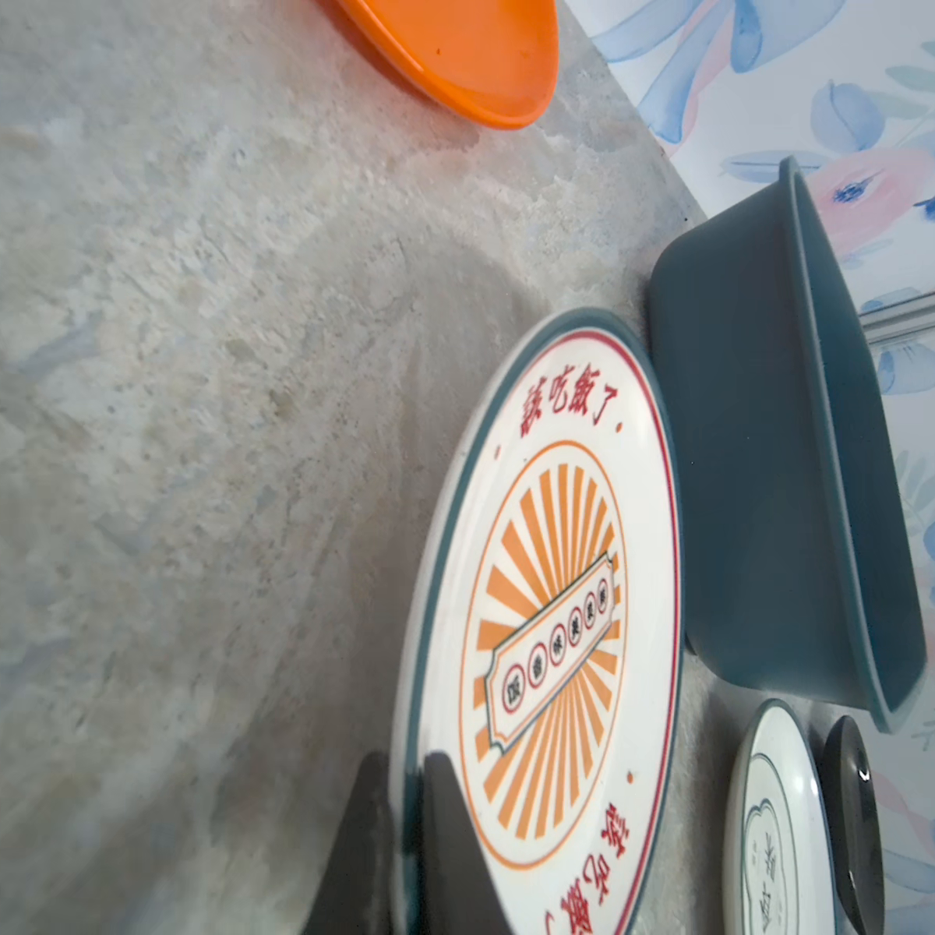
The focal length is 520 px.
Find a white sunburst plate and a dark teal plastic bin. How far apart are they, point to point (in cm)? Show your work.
White sunburst plate: at (541, 644), depth ≈ 15.7 cm
Dark teal plastic bin: at (801, 595), depth ≈ 20.5 cm
Difference in the image plane ≈ 11.4 cm
Depth difference = 20.5 - 15.7 = 4.8 cm
Total distance = √(difference in the image plane² + depth difference²) = √(11.4² + 4.8²) = 12.4 cm
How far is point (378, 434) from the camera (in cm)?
13.6
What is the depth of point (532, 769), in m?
0.15
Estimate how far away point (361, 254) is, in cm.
14.1
